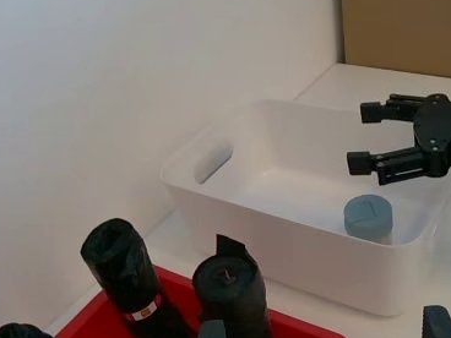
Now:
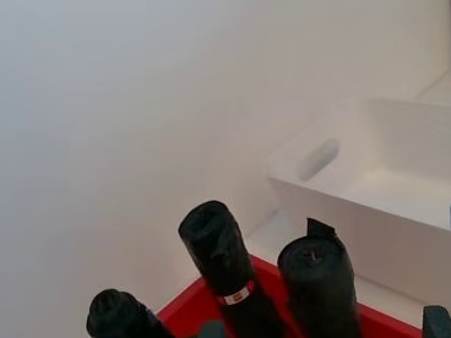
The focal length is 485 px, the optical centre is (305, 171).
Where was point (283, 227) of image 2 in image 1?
[180, 229]
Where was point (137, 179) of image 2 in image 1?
[22, 193]
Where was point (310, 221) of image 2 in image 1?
[219, 237]
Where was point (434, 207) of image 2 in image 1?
[325, 203]
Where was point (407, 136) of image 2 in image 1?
[299, 137]
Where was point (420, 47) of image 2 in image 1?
[306, 44]
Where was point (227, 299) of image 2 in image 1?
[134, 315]
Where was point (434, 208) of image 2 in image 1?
[325, 204]
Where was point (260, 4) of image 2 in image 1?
[150, 3]
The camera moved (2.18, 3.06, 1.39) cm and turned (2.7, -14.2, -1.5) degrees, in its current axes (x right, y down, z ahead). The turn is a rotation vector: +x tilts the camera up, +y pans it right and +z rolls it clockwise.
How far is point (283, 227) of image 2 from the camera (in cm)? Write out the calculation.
Match in image 1: (180, 229)
Lens distortion: small
Corrected for the turn = (180, 229) rotated by (-2.7, 14.2, 1.5) degrees = (301, 249)
Shift in y = 249 - 227 = 22 px
Pixels from centre = 249 - 171 = 78 px
Depth = (focal length * move down - pixels from centre * move ahead) / shift = (485 * 3.06 - 78 * 1.39) / 22 = (1484.1 - 108.42) / 22 = 1375.68 / 22 = 62.5 cm
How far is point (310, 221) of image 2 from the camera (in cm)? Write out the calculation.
Match in image 1: (219, 237)
Lens distortion: small
Corrected for the turn = (219, 237) rotated by (-2.7, 14.2, 1.5) degrees = (338, 259)
Shift in y = 259 - 221 = 38 px
Pixels from centre = 259 - 171 = 88 px
Depth = (focal length * move down - pixels from centre * move ahead) / shift = (485 * 3.06 - 88 * 1.39) / 38 = (1484.1 - 122.32) / 38 = 1361.78 / 38 = 35.8 cm
